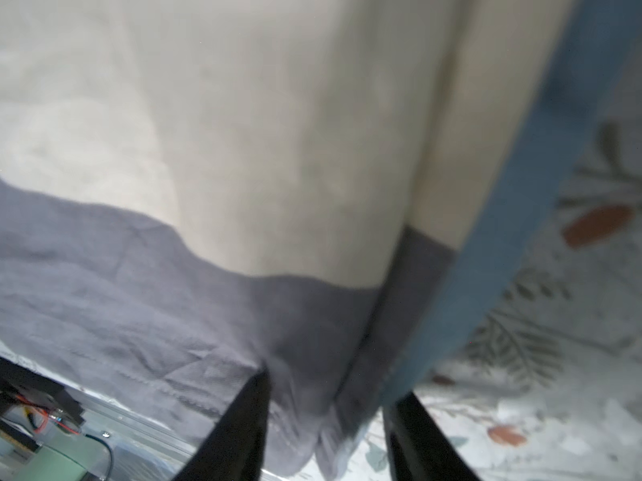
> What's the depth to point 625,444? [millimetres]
Looks like 76 millimetres.
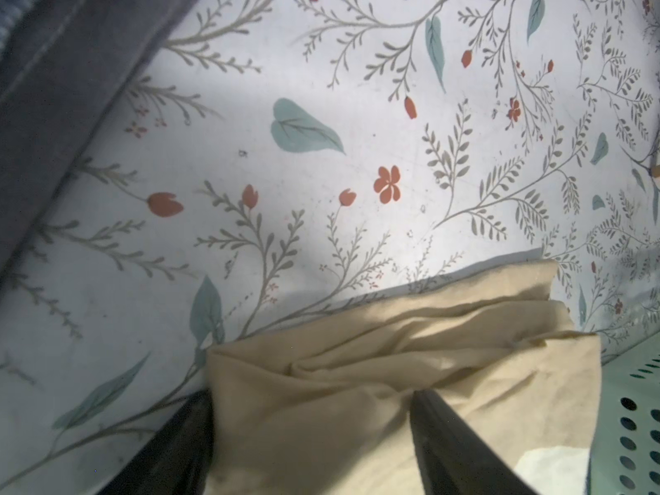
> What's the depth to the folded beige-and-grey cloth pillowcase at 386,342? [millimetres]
Looks like 127 millimetres.
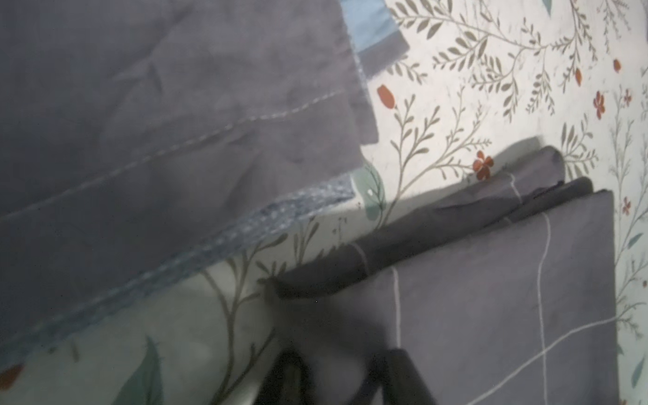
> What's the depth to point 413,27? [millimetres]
Looks like 125 millimetres.
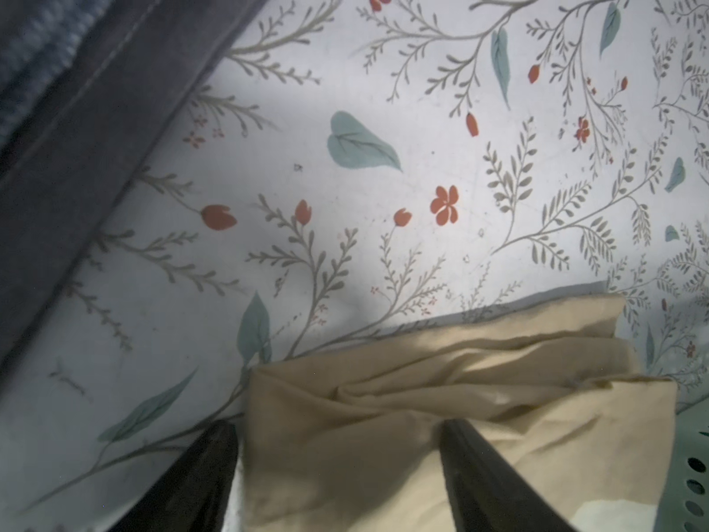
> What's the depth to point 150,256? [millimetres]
Looks like 82 millimetres.
